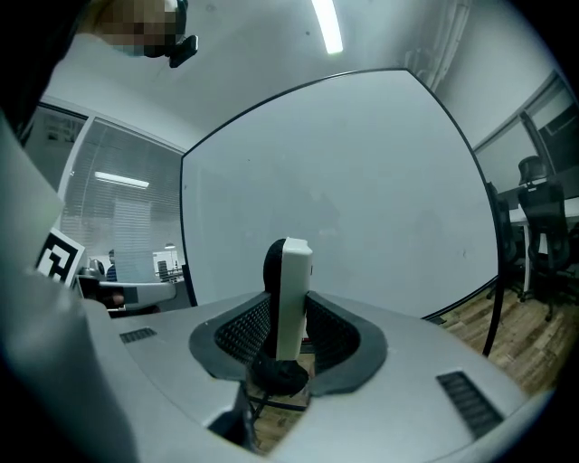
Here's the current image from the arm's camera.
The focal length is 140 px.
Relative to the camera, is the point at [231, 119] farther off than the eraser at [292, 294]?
yes
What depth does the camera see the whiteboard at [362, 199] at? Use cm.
That's 30.5 cm.
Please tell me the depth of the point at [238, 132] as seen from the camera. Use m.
Looks like 0.428 m.
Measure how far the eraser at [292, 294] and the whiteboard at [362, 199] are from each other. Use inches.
roughly 11.7 in
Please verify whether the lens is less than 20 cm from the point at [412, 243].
no
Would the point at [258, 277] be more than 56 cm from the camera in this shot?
no
